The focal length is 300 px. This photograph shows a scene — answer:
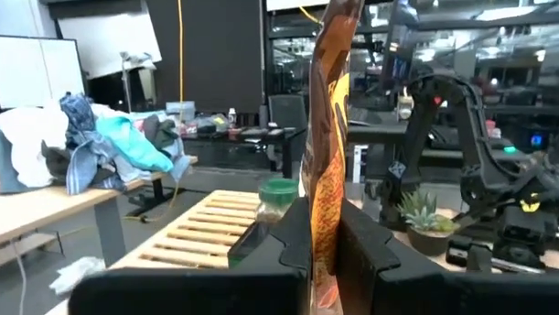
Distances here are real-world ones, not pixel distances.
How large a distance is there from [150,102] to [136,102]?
0.610 feet

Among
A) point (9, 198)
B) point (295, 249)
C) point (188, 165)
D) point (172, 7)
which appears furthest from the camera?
point (172, 7)

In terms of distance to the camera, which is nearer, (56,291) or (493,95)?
(56,291)

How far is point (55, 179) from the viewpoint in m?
1.214

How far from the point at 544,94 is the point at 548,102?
0.092m

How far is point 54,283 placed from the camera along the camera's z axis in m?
1.815

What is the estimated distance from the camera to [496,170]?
1.699 feet

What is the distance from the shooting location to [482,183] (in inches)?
19.98

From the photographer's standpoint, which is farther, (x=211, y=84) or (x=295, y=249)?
(x=211, y=84)

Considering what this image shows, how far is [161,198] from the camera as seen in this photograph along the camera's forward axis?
3.176 metres

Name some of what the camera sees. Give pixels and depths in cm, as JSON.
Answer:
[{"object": "packet", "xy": [322, 239], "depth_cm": 8.4}]

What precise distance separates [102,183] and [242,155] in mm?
2603

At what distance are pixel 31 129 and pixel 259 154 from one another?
2637mm

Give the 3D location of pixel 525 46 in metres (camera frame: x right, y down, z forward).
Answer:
(2.792, -1.261, 3.263)

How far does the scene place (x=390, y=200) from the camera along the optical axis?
0.751 m

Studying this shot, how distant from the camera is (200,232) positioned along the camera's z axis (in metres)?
0.452

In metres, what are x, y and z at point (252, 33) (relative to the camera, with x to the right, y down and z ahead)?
(-0.272, -1.236, 2.971)

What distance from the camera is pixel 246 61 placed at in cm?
302.0
